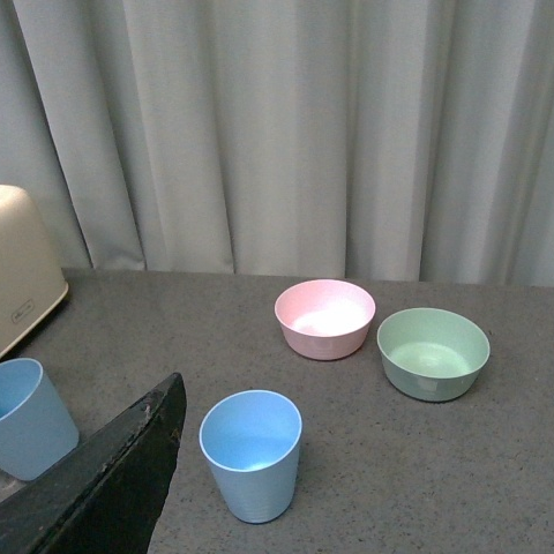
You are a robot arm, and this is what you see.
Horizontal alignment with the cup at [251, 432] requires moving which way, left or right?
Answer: Left
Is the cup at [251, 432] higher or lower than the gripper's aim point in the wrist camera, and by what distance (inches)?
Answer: Down: 9.3 inches
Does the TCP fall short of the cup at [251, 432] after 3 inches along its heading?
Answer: Yes
